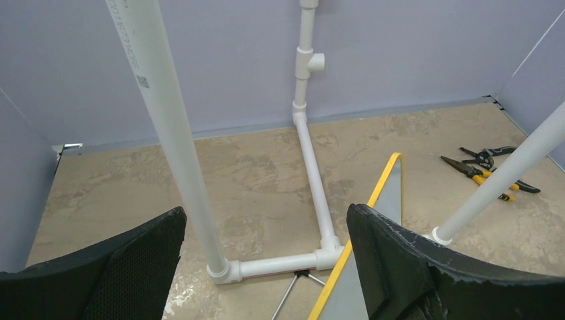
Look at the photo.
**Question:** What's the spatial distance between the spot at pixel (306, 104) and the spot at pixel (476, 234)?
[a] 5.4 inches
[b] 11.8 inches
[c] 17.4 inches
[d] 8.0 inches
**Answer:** c

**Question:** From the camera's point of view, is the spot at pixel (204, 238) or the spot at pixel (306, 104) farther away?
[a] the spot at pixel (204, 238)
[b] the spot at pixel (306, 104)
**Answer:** b

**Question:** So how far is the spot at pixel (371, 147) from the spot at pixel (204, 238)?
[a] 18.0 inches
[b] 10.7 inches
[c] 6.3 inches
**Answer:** a

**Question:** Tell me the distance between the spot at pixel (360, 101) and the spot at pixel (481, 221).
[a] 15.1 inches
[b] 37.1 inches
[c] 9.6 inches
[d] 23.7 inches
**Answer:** a

